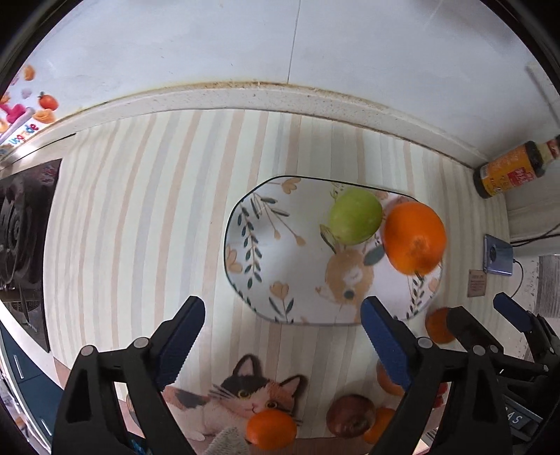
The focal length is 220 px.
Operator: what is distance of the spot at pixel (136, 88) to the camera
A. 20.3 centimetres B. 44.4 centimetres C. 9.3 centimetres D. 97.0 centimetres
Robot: A. 20.3 centimetres
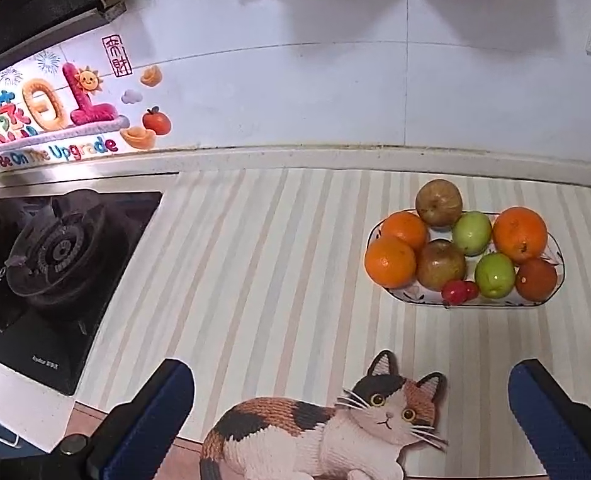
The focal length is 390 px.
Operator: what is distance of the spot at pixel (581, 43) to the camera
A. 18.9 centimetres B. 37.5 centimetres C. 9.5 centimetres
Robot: B. 37.5 centimetres
